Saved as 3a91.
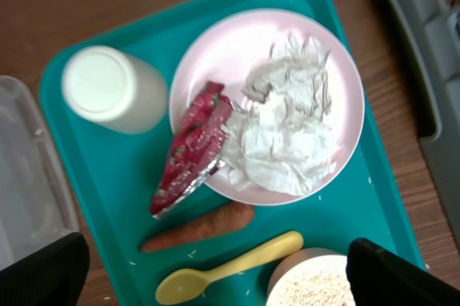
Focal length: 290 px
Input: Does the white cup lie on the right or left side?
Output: left
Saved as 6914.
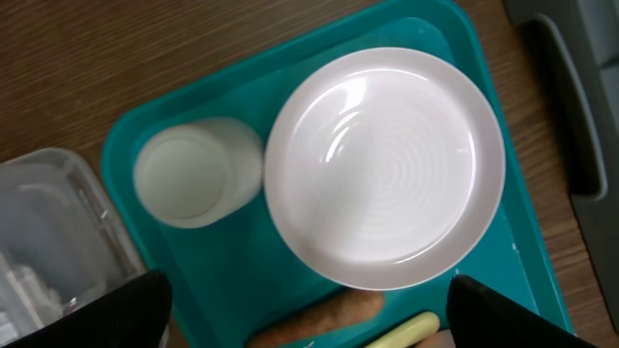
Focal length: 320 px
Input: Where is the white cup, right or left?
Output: left
